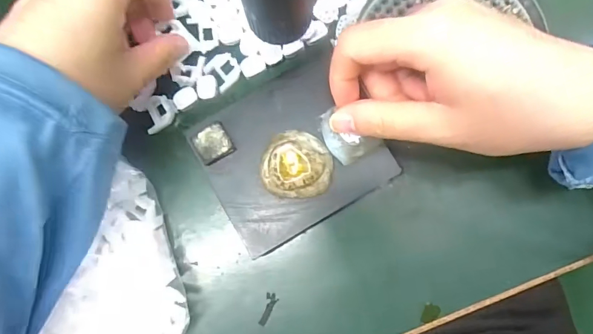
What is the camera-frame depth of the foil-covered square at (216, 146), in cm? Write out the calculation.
Opposite edges: (196, 153), (228, 134)
True span parallel to the image plane ≈ 2.2 cm
Apparent span = √((228 − 196)² + (153 − 134)²) = 37 px
Focal length ≈ 410 px
Distance from the camera = focal length × true span / apparent span = 410 × 2.2 / 37 = 24.4 cm
